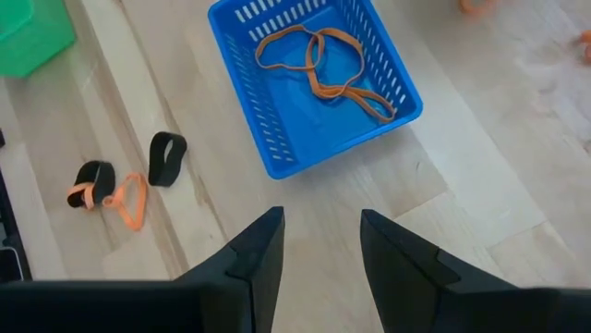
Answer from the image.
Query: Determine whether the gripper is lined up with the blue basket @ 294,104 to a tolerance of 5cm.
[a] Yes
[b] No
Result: [a]
